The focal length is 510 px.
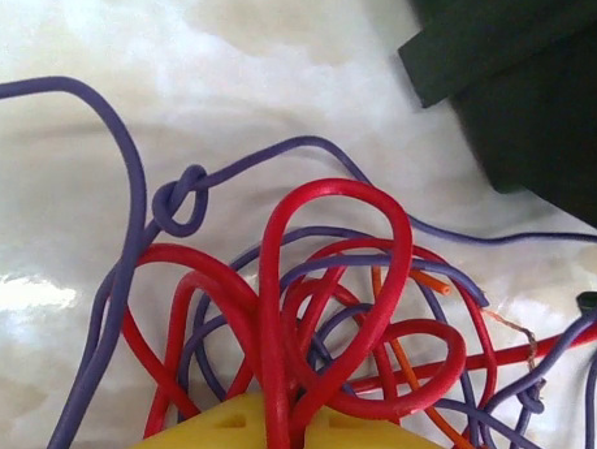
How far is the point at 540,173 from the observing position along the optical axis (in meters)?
0.100

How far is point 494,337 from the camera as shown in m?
0.117

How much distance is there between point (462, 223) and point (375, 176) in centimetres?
2.4

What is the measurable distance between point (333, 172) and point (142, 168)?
0.128ft

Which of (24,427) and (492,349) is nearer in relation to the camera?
(24,427)

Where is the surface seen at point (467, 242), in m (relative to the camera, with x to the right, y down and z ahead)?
(0.038, 0.004, 0.116)

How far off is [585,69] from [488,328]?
6.0 centimetres

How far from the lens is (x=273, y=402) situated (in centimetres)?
6.8

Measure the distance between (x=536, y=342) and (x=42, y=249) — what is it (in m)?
0.107

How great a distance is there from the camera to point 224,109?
10.3 cm

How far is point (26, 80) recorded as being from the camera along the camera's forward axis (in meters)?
0.092

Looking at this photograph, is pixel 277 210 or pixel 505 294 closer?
pixel 277 210

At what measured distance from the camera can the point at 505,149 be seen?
10.6 centimetres

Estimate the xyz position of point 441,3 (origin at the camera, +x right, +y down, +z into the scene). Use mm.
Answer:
(29, -44, 104)

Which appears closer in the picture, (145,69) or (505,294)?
(145,69)

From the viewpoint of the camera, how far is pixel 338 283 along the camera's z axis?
10.6 cm

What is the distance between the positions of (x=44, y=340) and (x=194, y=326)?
0.088ft

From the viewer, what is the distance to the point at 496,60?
90 mm

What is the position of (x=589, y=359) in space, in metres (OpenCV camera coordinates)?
(0.071, 0.033, 0.125)

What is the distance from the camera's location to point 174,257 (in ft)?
0.276
